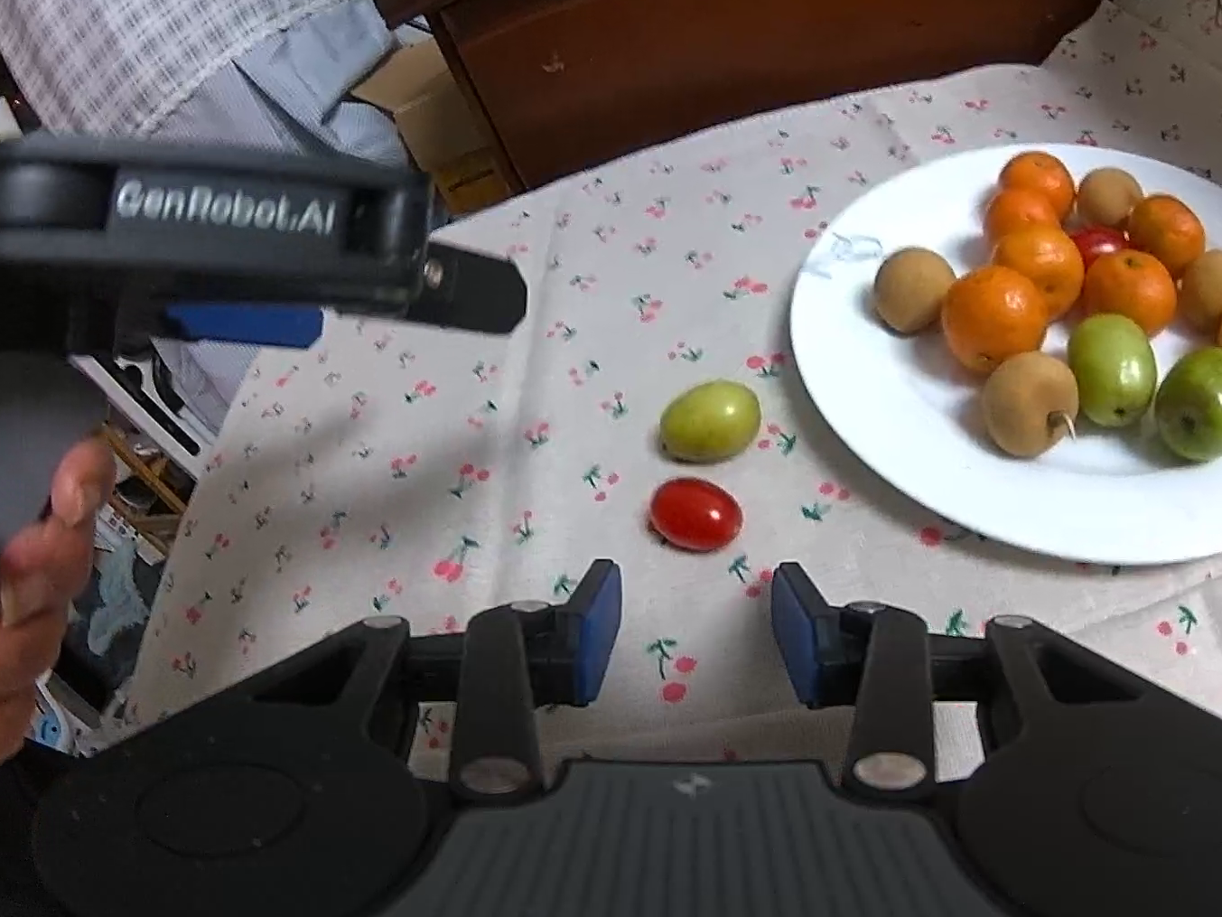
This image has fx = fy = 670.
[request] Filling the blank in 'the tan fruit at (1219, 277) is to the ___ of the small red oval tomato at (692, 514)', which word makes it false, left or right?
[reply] Left
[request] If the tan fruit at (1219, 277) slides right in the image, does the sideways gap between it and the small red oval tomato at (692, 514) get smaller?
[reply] No
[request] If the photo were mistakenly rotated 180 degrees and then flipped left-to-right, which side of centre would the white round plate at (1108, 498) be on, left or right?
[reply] Right
